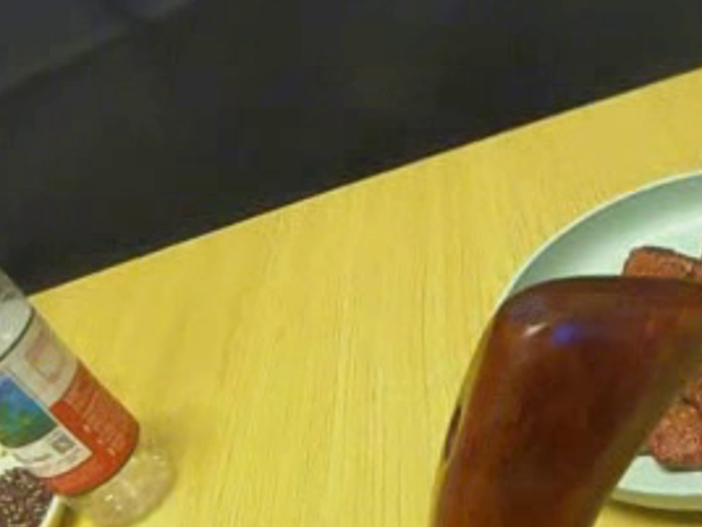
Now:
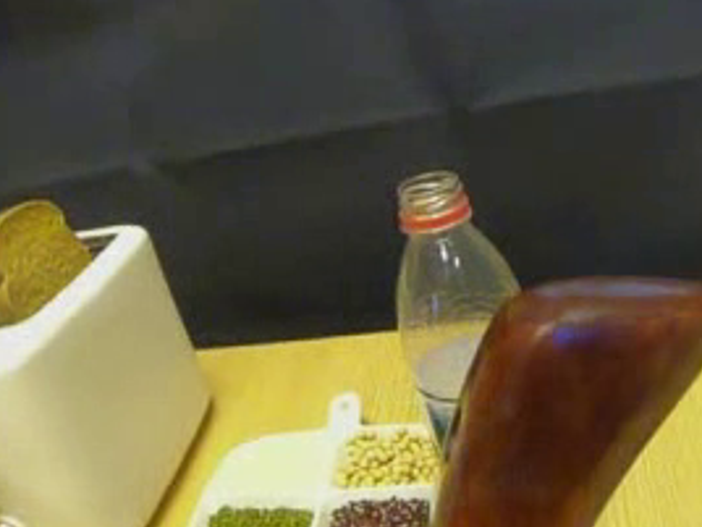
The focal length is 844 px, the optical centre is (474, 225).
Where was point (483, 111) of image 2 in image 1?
[163, 18]
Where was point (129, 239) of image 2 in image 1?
out of view
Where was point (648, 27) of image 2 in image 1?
out of view
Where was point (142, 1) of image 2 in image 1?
out of view
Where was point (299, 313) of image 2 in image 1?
[66, 259]
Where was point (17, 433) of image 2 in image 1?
out of view
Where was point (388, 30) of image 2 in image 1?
out of view
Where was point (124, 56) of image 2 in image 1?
out of view
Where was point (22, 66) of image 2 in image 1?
out of view
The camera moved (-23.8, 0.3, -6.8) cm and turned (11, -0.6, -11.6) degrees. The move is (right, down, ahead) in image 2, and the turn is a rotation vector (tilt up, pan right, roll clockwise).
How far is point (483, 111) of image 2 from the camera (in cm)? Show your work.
Match in image 1: (163, 18)
Lens distortion: too large to triangulate
Estimated depth ≈ 76.0 cm
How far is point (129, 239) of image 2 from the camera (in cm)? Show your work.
Match in image 1: out of view, so can't triangulate
Estimated depth ≈ 54.6 cm
